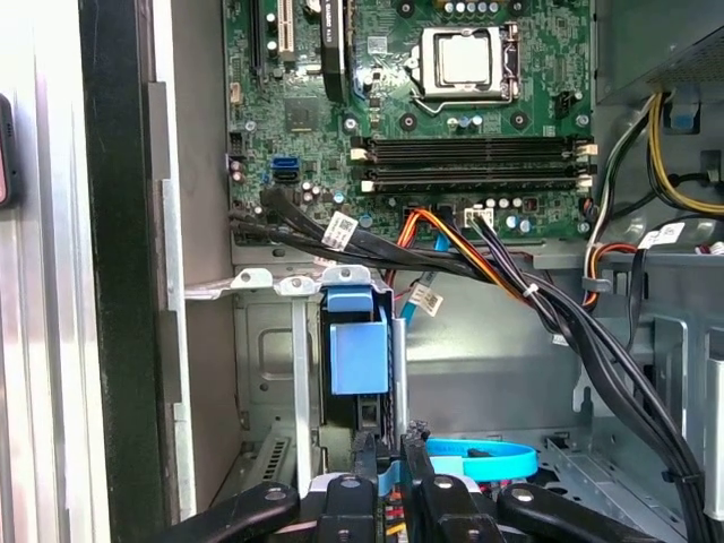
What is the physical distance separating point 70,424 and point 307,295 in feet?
0.885

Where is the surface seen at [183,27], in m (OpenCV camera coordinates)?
(-0.090, -0.126, 0.224)

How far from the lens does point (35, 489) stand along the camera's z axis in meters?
0.326

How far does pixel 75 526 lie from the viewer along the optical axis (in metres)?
0.328

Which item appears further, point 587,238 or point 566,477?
point 587,238

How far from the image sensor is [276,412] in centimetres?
32.2

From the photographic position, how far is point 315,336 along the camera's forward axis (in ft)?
0.577

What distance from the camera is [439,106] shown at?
0.300m

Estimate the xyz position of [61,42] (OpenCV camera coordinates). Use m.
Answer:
(-0.210, -0.164, 0.309)

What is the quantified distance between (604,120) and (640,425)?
21.5cm

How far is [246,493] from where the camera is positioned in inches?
4.15

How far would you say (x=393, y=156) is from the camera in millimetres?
293

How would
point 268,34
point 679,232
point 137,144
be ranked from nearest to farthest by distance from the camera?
point 137,144 → point 679,232 → point 268,34

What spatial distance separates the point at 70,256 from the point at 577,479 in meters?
0.372

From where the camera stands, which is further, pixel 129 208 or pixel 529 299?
pixel 529 299

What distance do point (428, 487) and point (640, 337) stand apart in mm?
271

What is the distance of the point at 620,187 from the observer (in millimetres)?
312
